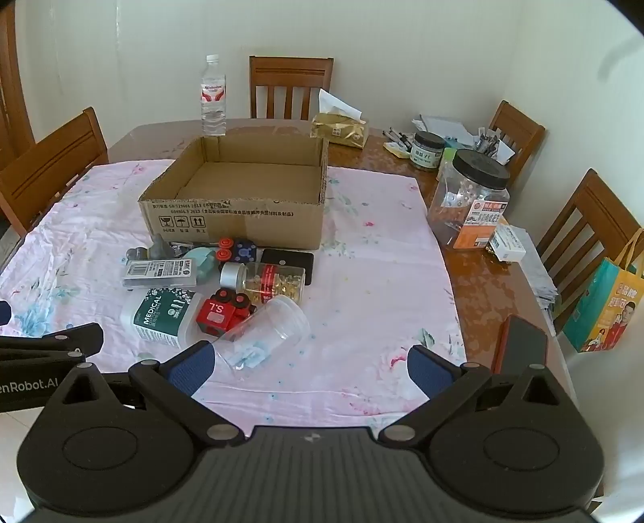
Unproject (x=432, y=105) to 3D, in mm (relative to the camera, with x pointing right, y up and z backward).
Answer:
(610, 876, -1268)

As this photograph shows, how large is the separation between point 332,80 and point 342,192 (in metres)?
1.05

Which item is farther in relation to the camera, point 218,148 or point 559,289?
point 559,289

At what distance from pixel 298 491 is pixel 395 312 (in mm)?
326

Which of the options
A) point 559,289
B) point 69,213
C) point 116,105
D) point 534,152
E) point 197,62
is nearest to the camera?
point 69,213

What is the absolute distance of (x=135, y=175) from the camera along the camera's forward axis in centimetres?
52.9

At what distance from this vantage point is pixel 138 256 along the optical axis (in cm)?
32.8

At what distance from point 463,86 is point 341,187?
124.8 centimetres

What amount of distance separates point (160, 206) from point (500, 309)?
19.28 inches

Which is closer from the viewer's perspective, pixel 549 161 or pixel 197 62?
pixel 549 161

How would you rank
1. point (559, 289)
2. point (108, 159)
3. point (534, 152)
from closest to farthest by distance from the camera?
point (108, 159)
point (559, 289)
point (534, 152)

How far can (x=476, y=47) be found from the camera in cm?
98.3

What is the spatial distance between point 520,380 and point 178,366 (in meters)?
0.11

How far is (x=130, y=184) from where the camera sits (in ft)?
1.65

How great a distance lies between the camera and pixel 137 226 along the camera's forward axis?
16.66 inches

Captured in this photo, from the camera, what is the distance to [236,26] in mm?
985

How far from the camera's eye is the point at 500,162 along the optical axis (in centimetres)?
111.5

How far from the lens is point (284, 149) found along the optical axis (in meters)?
0.54

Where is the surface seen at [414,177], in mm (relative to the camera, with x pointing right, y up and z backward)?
(220, 215, -599)

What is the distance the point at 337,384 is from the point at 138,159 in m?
0.67

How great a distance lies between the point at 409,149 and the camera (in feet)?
2.23

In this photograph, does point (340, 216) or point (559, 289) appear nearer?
point (340, 216)

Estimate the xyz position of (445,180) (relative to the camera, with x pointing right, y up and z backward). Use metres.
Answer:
(0.203, 0.148, -0.410)
